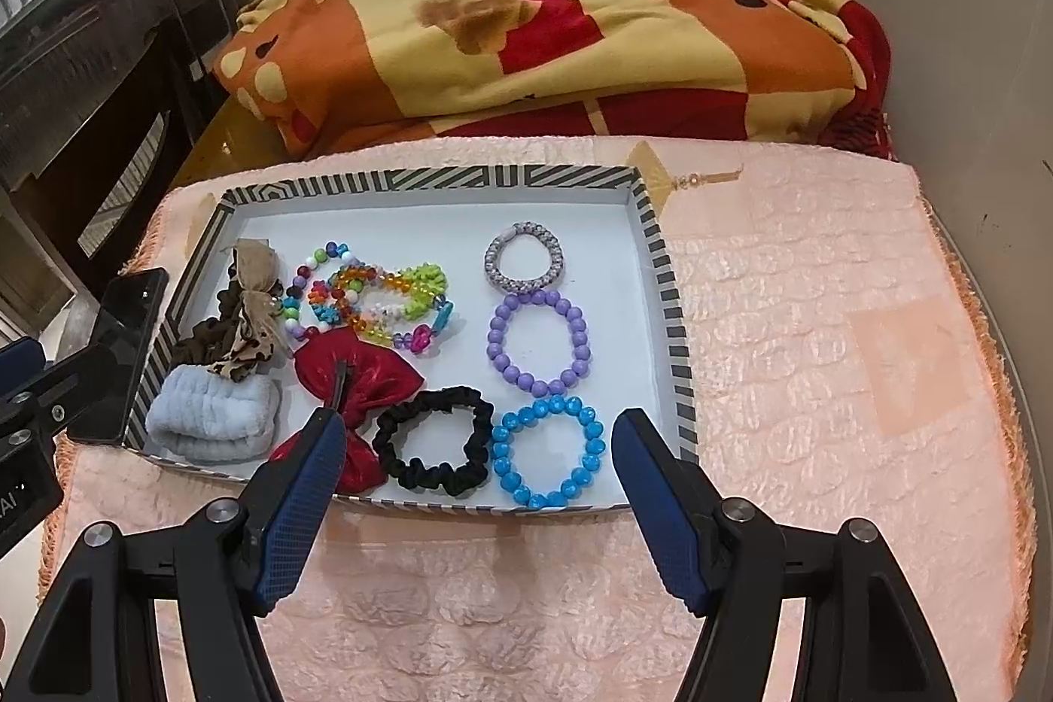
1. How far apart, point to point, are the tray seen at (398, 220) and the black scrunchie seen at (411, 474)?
189 mm
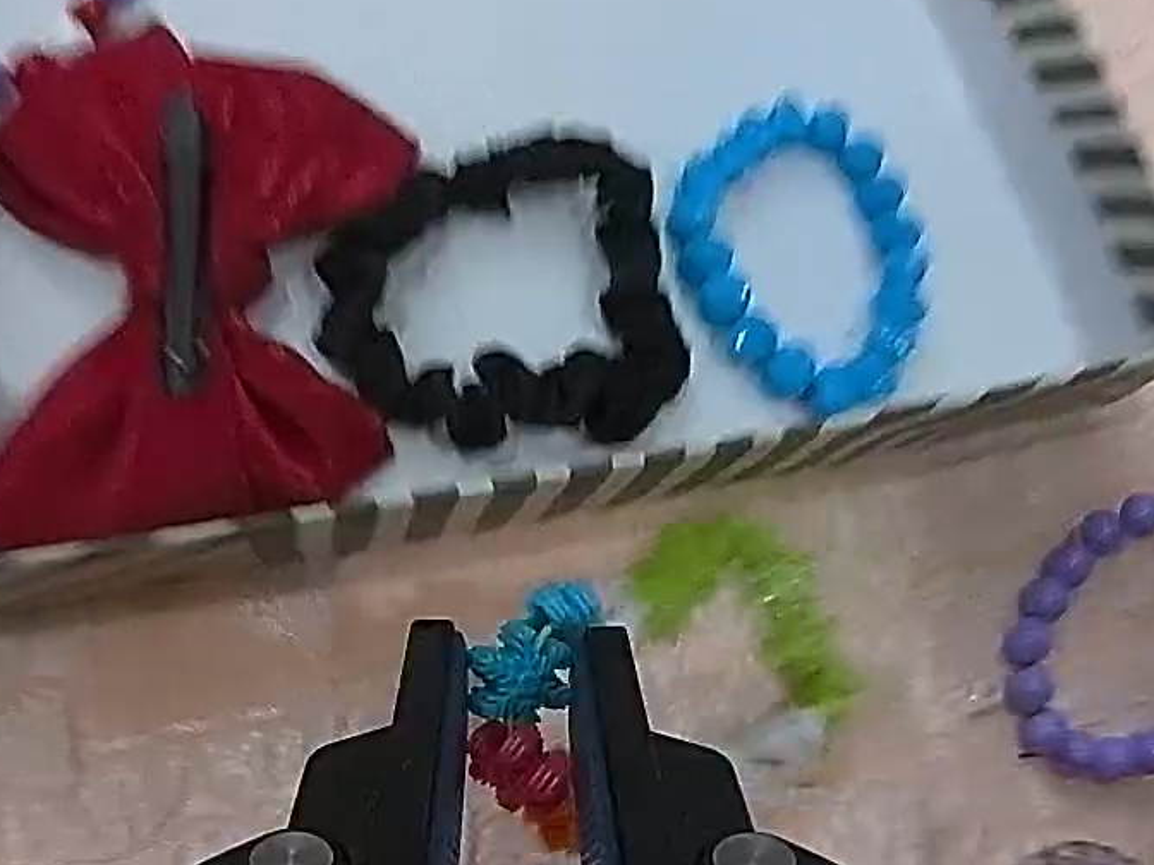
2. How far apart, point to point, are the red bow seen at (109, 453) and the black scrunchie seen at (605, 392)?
81 mm
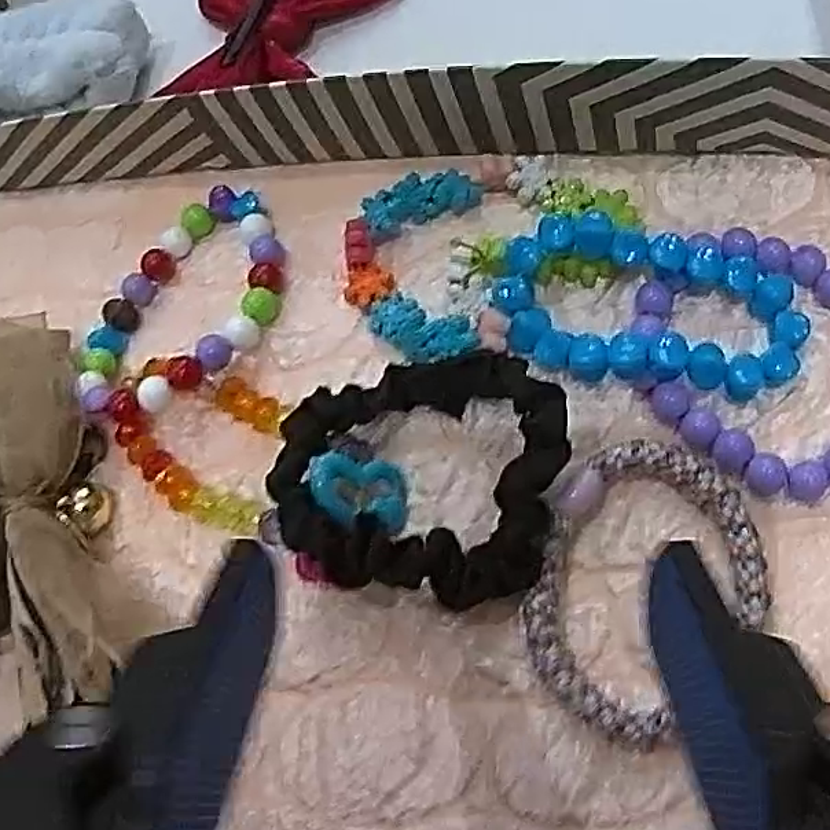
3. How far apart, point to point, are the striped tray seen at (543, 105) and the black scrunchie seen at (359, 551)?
115 mm
